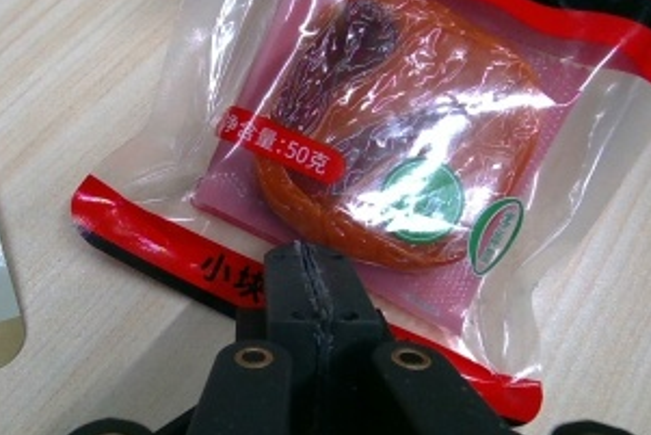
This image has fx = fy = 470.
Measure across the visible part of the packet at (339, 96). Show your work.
Physical size ≈ 13.2 cm
Opposite edges: (180, 28), (599, 209)
Size in pixels = sqrt((599 - 180)^2 + (209 - 28)^2) = 456 px
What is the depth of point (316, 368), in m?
0.07
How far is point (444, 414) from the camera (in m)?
0.06
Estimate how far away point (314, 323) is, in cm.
7.1
